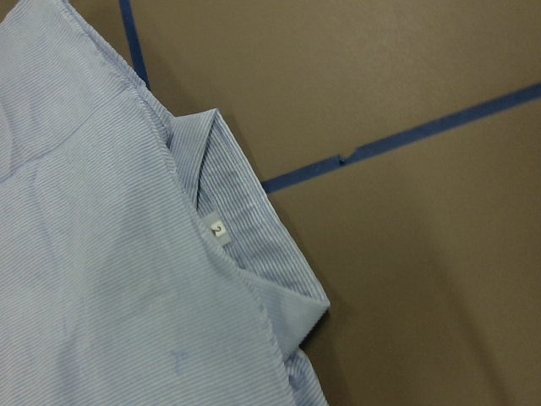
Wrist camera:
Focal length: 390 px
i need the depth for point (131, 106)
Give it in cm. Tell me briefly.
Its depth is about 28.5 centimeters.
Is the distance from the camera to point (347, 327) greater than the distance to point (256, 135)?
no
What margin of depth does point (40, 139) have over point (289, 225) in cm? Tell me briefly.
Point (40, 139) sits 4.9 centimeters further back.
